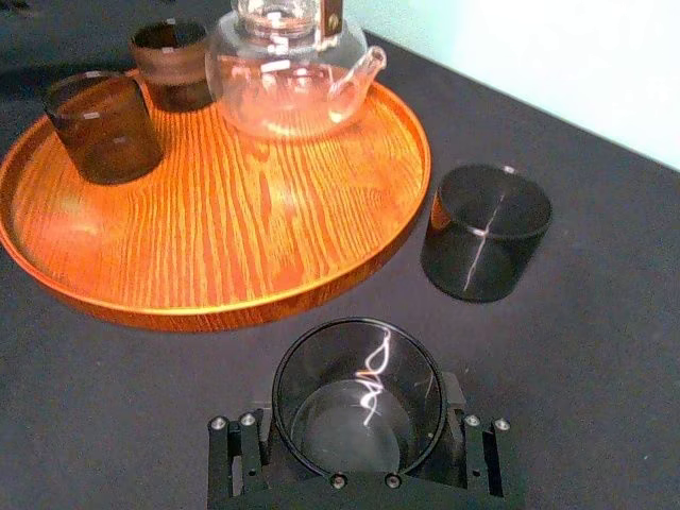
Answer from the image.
**Question:** What's the straight distance from the surface at [63, 18] over to the surface at [41, 118]? Tell me briefly.
**Answer:** About 0.305 m apart.

**Question:** how far away is the surface at [608, 468] from the camera in this shot
Tell me briefly.
**Answer:** About 0.196 m from the camera.

**Question:** How much further from the camera does the surface at [313, 230] appear to be than the surface at [443, 335]? Tell me briefly.
**Answer:** Looks like 0.051 m.

**Question:** Range to the surface at [63, 18]? Tell me briefly.
**Answer:** Roughly 0.558 m.

**Question:** How far does the surface at [385, 407] lie from the point of view of this shot? Tell me briefly.
**Answer:** It's about 0.190 m away.

**Question:** Order the surface at [41, 118] and the surface at [504, 87] by distance to the camera: which is closest? Tell me briefly.
**Answer:** It looks like the surface at [41, 118] is nearer.

